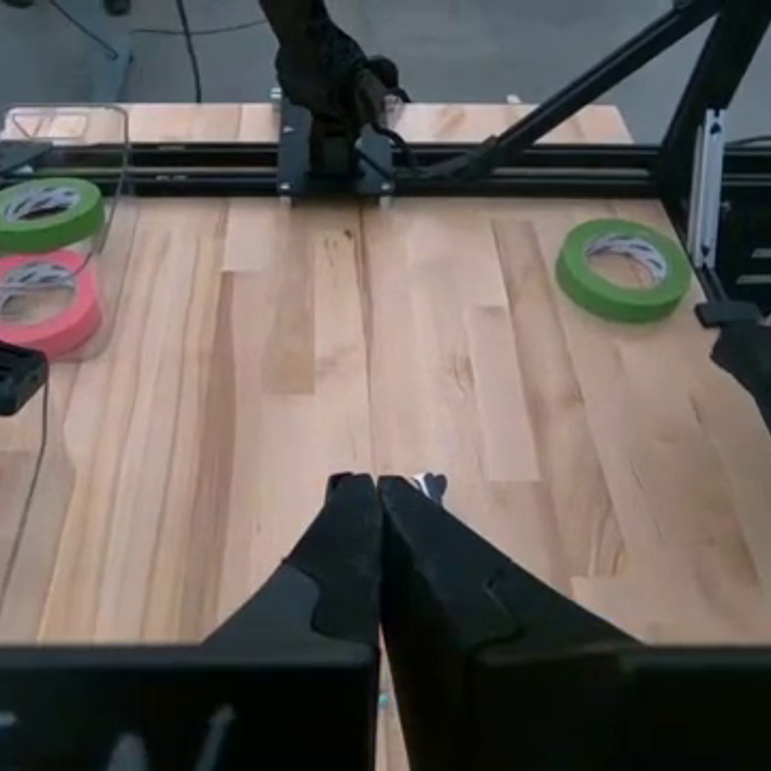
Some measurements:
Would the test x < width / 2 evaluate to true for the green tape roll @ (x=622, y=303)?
No
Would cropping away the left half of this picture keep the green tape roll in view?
Yes
